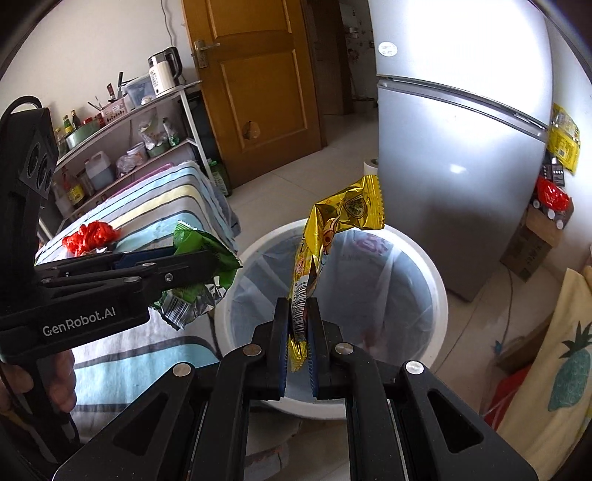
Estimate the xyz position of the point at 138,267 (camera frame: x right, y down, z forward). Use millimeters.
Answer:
(-75, 9, 91)

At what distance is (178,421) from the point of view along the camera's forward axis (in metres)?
0.043

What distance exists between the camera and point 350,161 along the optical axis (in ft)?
4.840

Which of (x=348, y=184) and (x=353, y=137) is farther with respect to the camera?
(x=353, y=137)

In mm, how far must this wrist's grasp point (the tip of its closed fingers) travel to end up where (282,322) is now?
35

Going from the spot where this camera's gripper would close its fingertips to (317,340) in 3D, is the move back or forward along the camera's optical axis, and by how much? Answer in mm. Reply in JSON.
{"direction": "back", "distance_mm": 45}

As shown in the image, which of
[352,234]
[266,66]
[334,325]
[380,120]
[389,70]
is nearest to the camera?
[334,325]

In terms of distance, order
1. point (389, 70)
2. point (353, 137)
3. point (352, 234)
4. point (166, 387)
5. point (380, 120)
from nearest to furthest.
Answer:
point (166, 387) < point (352, 234) < point (389, 70) < point (380, 120) < point (353, 137)

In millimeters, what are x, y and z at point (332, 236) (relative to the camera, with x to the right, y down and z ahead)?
(21, -7, 125)

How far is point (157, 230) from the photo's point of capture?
0.916 feet

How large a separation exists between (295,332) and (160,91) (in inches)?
47.01

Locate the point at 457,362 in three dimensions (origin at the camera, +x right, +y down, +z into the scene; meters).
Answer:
(0.496, 0.344, 0.496)

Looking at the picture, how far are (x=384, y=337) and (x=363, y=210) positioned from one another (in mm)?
285

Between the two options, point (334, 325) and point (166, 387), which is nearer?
point (166, 387)

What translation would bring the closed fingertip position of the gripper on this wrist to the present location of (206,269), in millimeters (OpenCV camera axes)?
(-57, -23, 8)

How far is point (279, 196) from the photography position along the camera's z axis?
1253mm

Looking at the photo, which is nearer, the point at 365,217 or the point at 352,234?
the point at 365,217

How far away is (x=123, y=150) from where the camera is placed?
3.489 ft

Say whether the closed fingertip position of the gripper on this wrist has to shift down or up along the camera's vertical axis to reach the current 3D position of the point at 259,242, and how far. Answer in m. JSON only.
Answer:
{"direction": "up", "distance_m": 0.045}

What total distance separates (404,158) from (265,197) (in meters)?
0.860

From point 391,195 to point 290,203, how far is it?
2.001 ft

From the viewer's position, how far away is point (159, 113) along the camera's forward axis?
1.045 m

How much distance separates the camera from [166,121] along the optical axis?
1.073 meters

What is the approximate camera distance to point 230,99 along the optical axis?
3.512 ft

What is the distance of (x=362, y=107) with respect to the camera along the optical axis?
8.517ft

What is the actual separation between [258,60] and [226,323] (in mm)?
1434

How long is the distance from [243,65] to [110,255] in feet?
4.485
